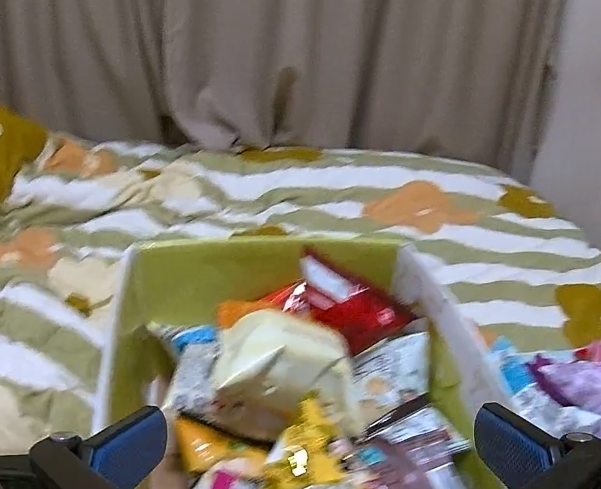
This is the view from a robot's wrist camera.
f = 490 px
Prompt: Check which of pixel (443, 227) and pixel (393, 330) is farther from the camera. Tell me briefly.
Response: It's pixel (443, 227).

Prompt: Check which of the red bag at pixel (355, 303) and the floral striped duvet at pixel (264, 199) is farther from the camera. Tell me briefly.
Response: It's the floral striped duvet.

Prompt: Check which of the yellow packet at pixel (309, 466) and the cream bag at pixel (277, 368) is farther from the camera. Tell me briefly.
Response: It's the cream bag.

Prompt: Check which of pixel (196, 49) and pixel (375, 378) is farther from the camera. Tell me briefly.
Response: It's pixel (196, 49).

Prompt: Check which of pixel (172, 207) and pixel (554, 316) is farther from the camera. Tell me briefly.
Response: It's pixel (172, 207).

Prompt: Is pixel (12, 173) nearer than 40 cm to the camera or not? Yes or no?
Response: No.

